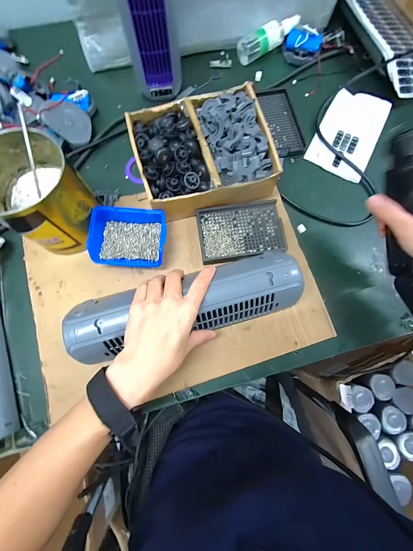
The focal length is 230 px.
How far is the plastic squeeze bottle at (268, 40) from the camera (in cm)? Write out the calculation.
Opposite edges: (237, 56), (300, 18)
Real span ≈ 14.8 cm
Apparent span = √((300 - 237)² + (56 - 18)²) = 74 px
Depth = focal length · real span / apparent span = 230 · 14.8 / 74 = 46.0 cm
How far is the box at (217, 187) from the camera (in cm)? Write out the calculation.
Opposite edges: (137, 170), (272, 136)
Real span ≈ 22.1 cm
Apparent span = √((272 - 137)² + (170 - 136)²) = 139 px
Depth = focal length · real span / apparent span = 230 · 22.1 / 139 = 36.6 cm
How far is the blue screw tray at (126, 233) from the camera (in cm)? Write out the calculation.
Opposite edges: (87, 237), (166, 237)
Real span ≈ 12.3 cm
Apparent span = 166 - 87 = 79 px
Depth = focal length · real span / apparent span = 230 · 12.3 / 79 = 35.8 cm
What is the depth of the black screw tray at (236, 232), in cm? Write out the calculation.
Opposite edges: (198, 237), (282, 225)
Real span ≈ 13.9 cm
Apparent span = √((282 - 198)² + (237 - 225)²) = 85 px
Depth = focal length · real span / apparent span = 230 · 13.9 / 85 = 37.6 cm
